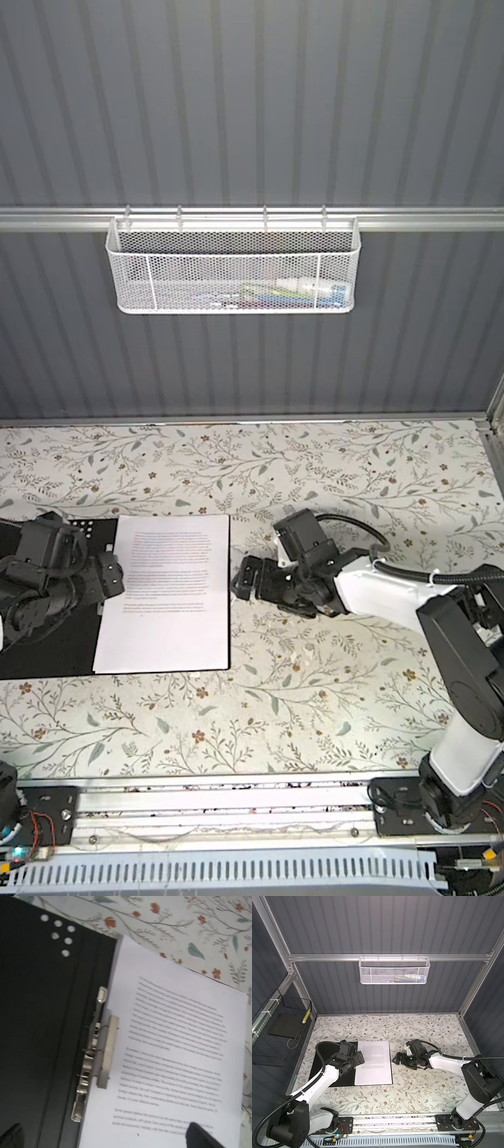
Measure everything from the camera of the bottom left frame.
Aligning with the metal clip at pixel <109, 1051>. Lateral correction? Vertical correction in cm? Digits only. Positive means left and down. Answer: [-0.6, -0.5]
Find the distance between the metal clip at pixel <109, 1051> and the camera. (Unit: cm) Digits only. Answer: 16.2
